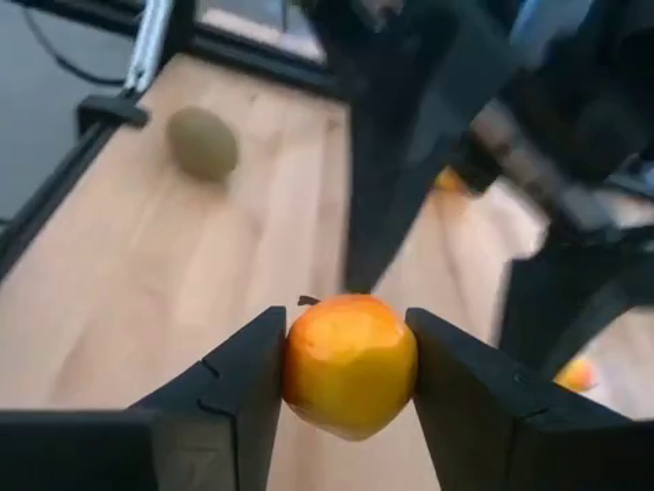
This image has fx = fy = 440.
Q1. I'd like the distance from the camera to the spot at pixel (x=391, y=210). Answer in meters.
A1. around 0.115 m

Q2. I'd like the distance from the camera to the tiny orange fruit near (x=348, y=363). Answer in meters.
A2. around 0.085 m

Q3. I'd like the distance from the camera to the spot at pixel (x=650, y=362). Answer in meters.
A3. around 0.408 m

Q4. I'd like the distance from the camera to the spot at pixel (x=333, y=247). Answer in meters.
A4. around 0.378 m

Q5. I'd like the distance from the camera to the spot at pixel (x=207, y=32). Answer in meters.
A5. around 0.559 m

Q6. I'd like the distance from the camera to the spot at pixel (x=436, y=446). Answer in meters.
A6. around 0.086 m

